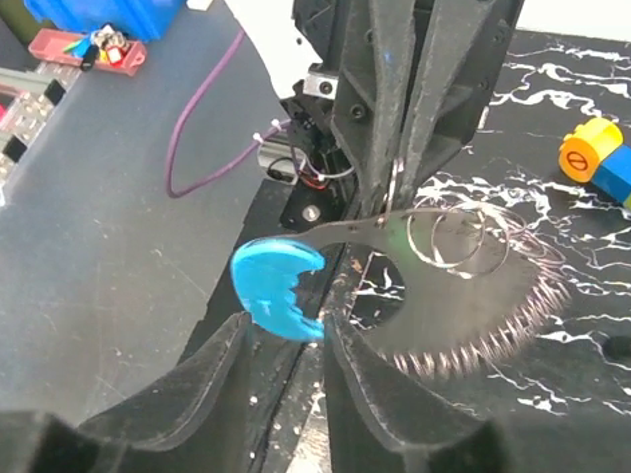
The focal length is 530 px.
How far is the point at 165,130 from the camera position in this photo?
715mm

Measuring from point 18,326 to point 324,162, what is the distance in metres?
0.417

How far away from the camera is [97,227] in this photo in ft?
2.165

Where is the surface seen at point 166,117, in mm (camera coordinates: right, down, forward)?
(-207, -165, 726)

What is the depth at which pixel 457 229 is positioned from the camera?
0.153m

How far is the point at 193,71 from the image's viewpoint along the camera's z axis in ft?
2.491

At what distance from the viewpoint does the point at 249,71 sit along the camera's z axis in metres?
0.734

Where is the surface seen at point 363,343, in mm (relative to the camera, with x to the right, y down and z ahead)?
(11, 24, 116)

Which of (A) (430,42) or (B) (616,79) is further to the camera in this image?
(B) (616,79)

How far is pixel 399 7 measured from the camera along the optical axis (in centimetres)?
17.4

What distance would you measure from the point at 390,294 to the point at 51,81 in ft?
1.990

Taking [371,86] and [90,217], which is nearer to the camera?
[371,86]

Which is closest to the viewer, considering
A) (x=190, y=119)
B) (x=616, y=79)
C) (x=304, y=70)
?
(x=304, y=70)

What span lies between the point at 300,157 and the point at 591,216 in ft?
1.046

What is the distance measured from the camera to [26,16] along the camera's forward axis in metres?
2.027

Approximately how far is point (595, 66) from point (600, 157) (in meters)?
0.173

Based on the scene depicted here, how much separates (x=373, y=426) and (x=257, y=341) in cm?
49.2

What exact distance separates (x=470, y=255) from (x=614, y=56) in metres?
0.601

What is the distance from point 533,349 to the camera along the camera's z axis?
1.613 ft

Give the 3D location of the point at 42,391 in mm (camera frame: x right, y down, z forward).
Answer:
(-306, 174, 565)

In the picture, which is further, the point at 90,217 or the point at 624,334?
the point at 90,217

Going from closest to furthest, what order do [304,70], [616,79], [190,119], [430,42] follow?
[430,42] → [304,70] → [616,79] → [190,119]

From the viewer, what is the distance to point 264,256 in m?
0.183
